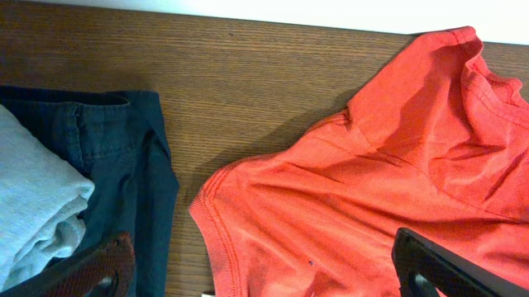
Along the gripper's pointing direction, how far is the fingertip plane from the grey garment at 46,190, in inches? Approximately 2.3 in.
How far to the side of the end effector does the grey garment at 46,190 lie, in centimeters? Left: 12.8 cm.
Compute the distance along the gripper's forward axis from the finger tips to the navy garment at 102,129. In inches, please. Approximately 4.1 in.
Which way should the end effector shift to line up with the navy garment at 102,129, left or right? Left.
